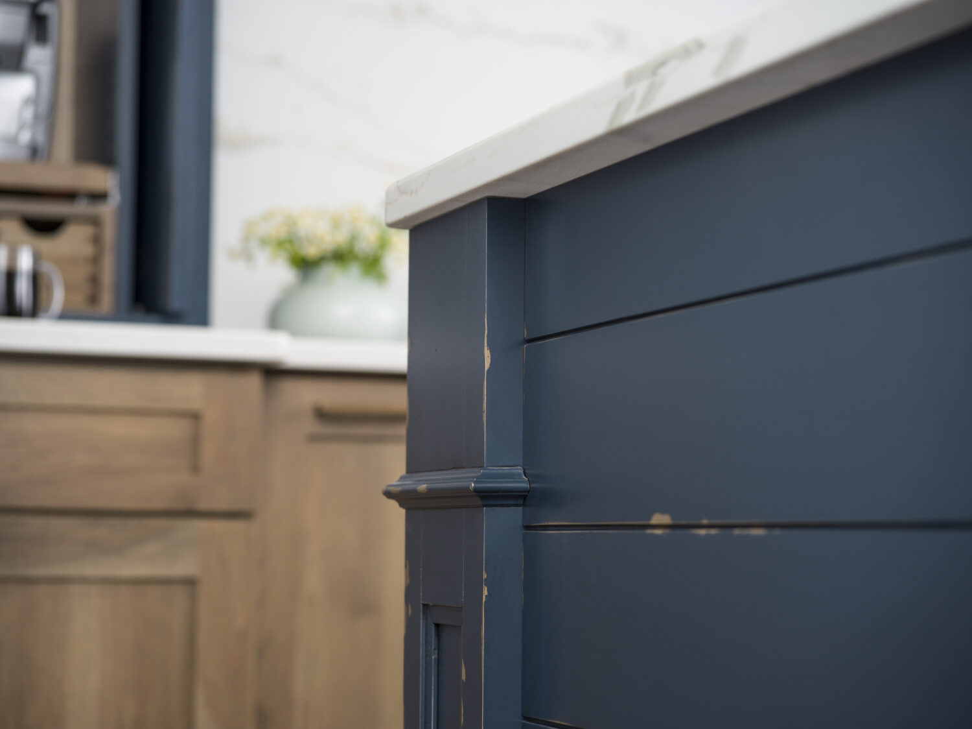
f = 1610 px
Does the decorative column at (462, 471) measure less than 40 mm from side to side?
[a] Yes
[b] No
b
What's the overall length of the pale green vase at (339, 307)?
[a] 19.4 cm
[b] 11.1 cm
a
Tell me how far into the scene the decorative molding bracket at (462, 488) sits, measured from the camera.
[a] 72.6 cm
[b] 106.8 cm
b
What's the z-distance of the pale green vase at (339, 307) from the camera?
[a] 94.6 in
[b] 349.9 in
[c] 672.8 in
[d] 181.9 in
a
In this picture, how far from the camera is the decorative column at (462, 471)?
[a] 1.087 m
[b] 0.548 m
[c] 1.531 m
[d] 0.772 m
a
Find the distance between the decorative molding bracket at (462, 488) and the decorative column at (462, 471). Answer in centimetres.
2.1 cm
